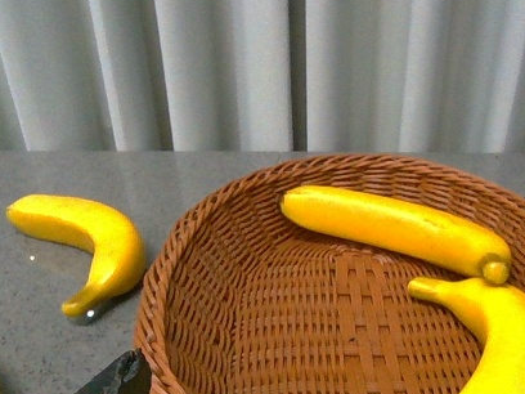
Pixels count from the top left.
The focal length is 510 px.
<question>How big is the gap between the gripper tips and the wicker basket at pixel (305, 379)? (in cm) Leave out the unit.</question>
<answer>20.0</answer>
